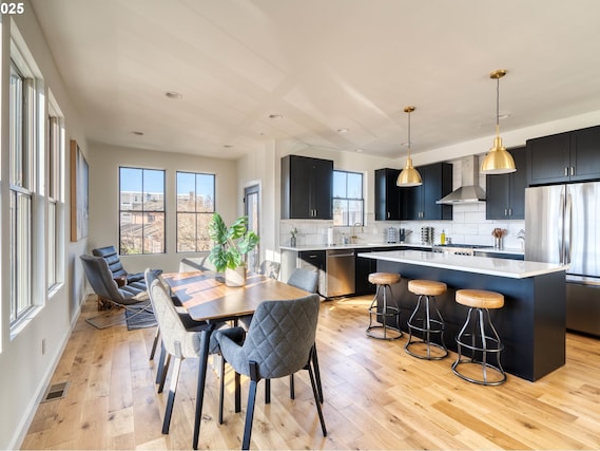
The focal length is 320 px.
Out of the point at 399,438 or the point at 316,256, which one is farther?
the point at 316,256

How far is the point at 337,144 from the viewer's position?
5.76 metres

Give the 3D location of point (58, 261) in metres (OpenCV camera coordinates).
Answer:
(-2.47, 0.37, 3.38)

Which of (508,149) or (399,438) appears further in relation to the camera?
(508,149)

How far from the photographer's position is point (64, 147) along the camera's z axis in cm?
350

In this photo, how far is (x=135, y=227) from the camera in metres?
6.43

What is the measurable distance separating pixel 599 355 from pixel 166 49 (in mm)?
5033

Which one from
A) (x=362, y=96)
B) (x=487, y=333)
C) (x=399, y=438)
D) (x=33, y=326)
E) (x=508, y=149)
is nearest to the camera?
(x=399, y=438)

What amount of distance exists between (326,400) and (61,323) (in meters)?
2.79

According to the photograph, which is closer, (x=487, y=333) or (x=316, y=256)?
(x=487, y=333)

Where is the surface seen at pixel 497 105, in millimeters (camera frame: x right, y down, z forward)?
(2361, -1437, 3706)

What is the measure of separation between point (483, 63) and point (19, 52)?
3599mm

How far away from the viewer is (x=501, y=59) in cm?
274

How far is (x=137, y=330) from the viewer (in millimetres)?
3982

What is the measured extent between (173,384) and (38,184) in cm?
197

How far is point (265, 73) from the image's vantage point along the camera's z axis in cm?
309

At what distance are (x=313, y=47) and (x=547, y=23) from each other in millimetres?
1727

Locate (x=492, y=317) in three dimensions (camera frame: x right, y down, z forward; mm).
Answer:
(1805, 856, 2897)

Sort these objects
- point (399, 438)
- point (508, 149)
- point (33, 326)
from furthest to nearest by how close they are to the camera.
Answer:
point (508, 149) → point (33, 326) → point (399, 438)

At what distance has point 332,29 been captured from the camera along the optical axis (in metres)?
2.37

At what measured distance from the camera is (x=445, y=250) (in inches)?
212

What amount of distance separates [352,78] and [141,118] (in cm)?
306

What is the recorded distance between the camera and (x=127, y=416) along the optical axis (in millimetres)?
2205
